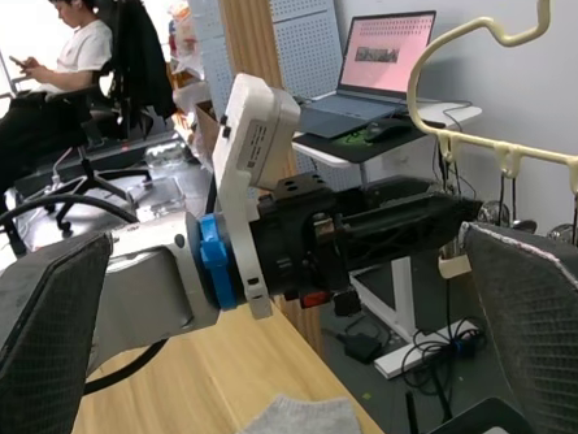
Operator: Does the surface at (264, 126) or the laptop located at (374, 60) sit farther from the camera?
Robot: laptop located at (374, 60)
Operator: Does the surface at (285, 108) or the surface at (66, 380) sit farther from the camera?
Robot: surface at (285, 108)
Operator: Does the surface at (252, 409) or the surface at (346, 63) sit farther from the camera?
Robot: surface at (346, 63)
